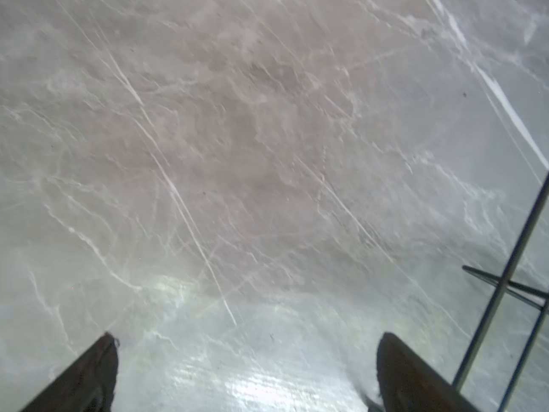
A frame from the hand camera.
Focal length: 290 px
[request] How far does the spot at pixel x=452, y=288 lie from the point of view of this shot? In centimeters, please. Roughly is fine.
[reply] 20 centimeters.
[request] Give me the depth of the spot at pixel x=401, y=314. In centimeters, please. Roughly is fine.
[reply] 20 centimeters.
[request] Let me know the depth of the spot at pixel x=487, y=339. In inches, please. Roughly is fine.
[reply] 8 inches.
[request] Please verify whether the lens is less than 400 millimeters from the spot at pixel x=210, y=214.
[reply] Yep.
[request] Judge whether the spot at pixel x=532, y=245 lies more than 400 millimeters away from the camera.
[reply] Nope.
